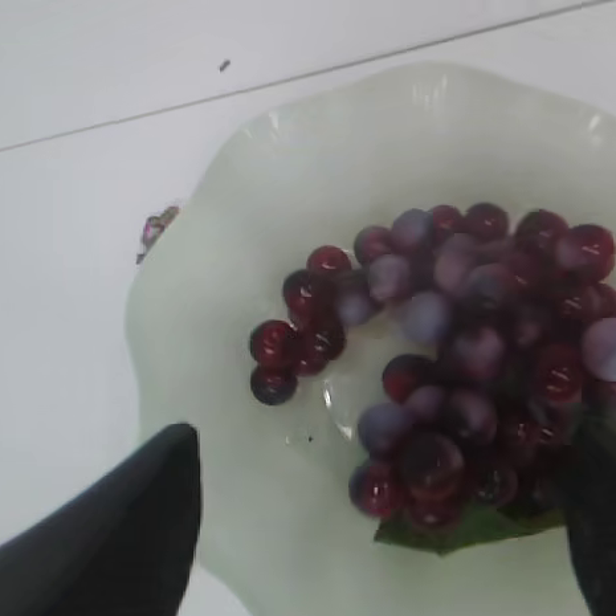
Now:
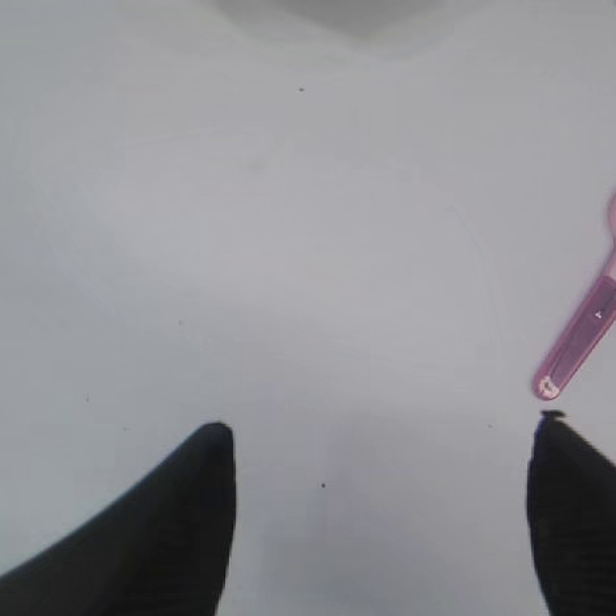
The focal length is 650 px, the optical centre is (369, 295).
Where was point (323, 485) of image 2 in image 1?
out of view
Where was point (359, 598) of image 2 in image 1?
out of view
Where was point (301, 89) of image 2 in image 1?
out of view
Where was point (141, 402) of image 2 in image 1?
out of view
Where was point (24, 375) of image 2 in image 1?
out of view
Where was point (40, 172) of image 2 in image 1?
out of view
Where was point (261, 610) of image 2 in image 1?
out of view
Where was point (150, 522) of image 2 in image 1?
on the gripper
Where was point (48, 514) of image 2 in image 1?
out of view
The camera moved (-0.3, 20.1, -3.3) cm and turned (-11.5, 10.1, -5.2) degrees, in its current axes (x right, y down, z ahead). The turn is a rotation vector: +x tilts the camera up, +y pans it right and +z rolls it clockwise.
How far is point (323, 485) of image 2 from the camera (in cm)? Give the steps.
Match in image 1: out of view, so can't triangulate
Estimated depth ≈ 31.1 cm
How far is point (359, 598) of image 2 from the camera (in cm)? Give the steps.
Match in image 1: out of view, so can't triangulate
Estimated depth ≈ 31.1 cm
